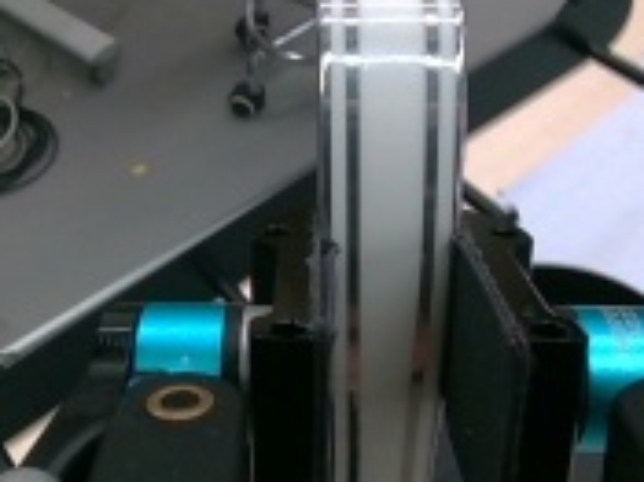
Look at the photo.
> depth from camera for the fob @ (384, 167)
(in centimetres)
9.1 centimetres
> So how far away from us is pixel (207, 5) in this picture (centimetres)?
170.1 centimetres
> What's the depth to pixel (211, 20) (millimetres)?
1668 millimetres
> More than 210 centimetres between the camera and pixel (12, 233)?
no
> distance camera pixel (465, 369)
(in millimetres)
92 millimetres
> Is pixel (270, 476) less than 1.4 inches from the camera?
no
